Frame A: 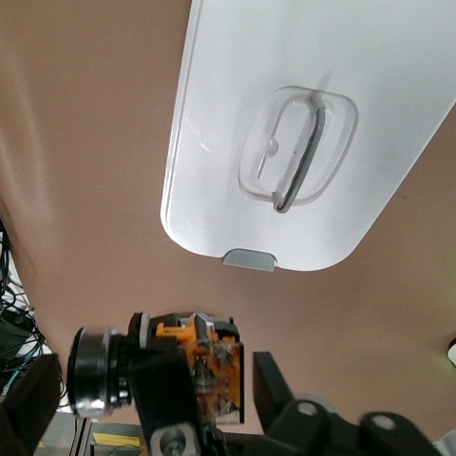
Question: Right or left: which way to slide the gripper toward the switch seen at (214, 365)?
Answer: right

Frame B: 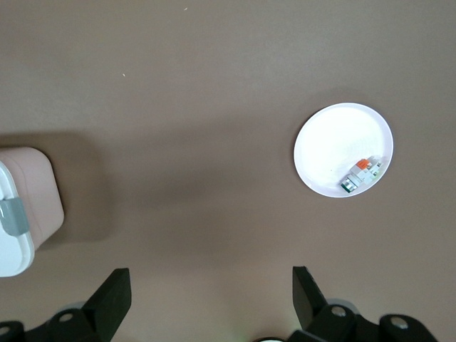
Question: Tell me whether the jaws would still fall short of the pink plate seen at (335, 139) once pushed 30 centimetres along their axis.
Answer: yes

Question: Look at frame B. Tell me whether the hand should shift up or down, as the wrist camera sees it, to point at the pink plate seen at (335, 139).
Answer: up

